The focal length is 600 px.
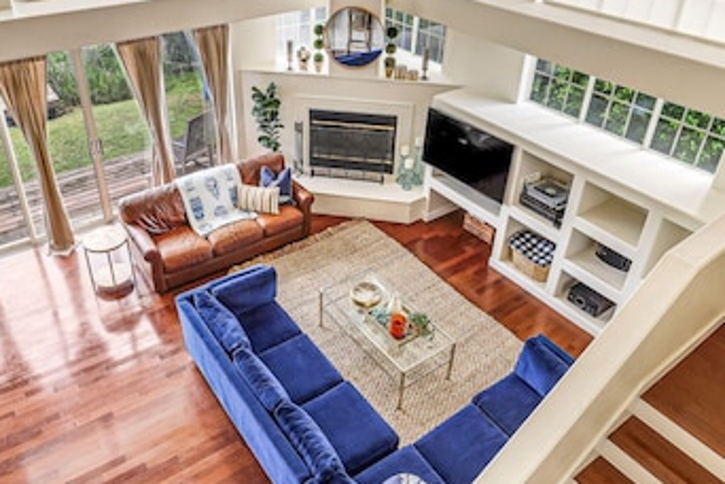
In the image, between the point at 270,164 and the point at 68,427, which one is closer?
the point at 68,427

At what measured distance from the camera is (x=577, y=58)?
539cm

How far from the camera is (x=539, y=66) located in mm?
6602

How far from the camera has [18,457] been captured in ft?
16.1

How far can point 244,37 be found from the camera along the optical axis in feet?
23.9

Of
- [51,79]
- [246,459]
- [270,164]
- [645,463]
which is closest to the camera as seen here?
[645,463]

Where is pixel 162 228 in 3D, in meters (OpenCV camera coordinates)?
(-2.35, -0.18, 6.80)

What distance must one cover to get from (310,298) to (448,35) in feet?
11.6

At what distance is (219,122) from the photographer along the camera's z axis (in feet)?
25.1

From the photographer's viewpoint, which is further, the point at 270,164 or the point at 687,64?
the point at 270,164

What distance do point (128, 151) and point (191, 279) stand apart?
1940 mm

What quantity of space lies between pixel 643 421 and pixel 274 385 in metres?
2.51

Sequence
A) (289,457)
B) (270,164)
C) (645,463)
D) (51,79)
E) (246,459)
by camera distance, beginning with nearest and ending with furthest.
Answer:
(645,463)
(289,457)
(246,459)
(51,79)
(270,164)

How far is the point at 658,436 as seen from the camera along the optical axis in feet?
11.3

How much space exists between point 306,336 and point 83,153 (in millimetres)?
3715

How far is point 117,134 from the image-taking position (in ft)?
23.3

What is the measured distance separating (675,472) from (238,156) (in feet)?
20.8

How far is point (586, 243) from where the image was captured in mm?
6403

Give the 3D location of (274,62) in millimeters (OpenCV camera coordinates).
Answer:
(-1188, -2393, 7671)

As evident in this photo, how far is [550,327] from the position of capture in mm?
6438

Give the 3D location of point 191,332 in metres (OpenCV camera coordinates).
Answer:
(-1.53, 0.78, 5.28)

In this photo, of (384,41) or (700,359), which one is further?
(384,41)

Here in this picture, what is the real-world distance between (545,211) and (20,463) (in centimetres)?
536
